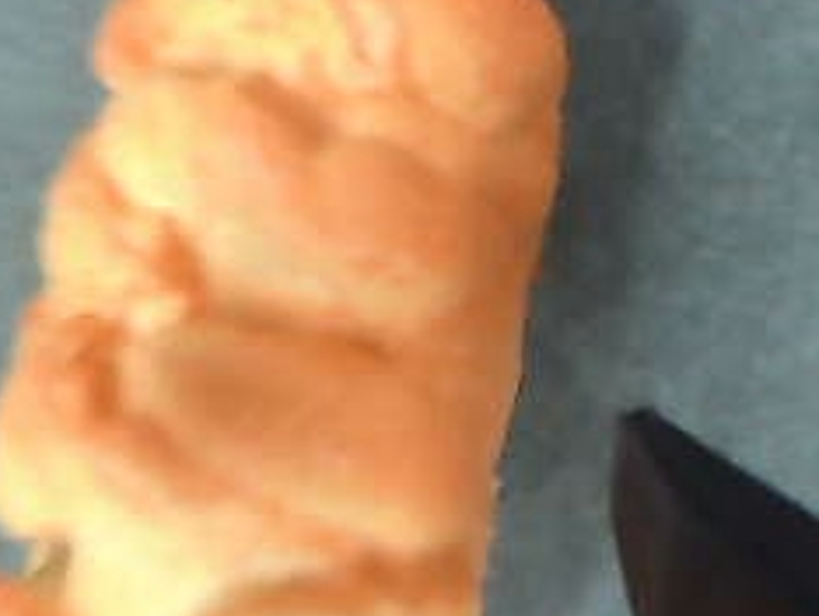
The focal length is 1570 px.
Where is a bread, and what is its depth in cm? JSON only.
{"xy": [257, 393], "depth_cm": 15.7}
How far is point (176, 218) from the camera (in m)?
0.170
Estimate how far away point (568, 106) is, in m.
0.200
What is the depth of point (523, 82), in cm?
17.3
